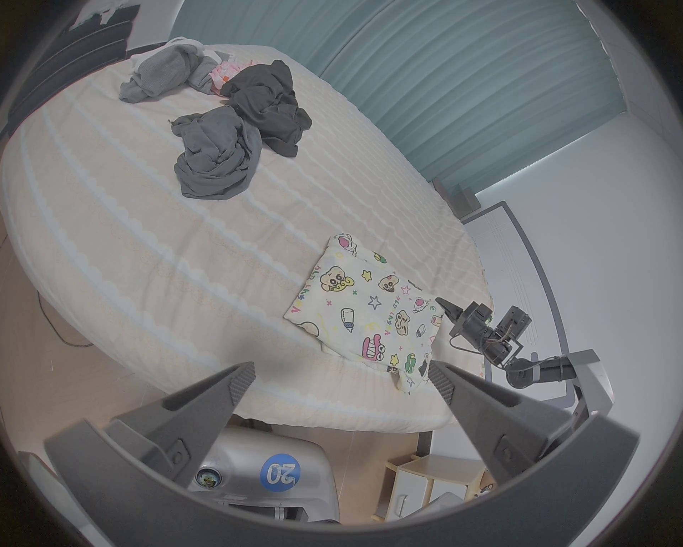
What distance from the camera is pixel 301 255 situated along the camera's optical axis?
0.300 m

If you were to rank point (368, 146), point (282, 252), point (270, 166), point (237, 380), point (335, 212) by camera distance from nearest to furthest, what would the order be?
point (237, 380) → point (282, 252) → point (270, 166) → point (335, 212) → point (368, 146)

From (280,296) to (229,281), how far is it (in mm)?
72

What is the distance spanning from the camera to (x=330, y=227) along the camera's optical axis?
368 mm

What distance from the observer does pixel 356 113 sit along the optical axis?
2.855ft

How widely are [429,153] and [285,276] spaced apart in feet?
5.696

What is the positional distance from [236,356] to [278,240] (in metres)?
0.178

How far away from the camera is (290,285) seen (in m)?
0.268

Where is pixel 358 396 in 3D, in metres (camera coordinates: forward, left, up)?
(0.277, -0.029, -0.207)

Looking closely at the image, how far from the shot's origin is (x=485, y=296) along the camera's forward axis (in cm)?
76.9

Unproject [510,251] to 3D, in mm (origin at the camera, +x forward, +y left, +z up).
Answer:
(989, -1158, 153)

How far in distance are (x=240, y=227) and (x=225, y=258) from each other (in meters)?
0.056

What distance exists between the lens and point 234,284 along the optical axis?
21.7 cm

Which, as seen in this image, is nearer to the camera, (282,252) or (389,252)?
(282,252)

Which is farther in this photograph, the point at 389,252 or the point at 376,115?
the point at 376,115

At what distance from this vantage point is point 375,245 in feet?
1.470

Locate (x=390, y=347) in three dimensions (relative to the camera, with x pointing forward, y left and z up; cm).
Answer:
(30.2, -8.6, -12.8)

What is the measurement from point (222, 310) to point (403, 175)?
1.000 meters

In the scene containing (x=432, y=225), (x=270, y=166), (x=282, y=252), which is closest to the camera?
(x=282, y=252)

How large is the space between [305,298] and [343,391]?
0.530ft

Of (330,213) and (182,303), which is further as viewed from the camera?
(330,213)

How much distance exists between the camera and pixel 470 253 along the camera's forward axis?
874 millimetres

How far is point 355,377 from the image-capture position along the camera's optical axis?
28.4cm
